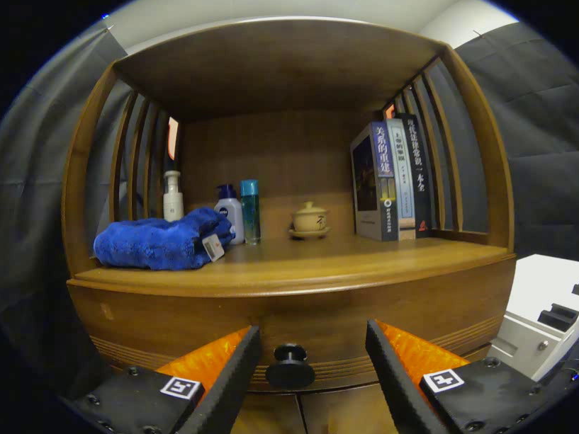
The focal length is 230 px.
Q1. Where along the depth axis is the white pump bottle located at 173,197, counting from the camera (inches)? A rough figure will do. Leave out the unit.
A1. 18

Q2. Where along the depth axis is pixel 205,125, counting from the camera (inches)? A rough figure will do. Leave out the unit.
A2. 22

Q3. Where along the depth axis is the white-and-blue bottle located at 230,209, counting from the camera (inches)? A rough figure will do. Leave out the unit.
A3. 19

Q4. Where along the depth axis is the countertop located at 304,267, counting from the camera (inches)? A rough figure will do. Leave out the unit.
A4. 9

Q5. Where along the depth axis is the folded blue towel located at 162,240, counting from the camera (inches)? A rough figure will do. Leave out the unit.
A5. 9

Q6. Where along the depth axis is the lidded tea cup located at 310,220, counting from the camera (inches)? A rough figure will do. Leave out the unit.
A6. 18

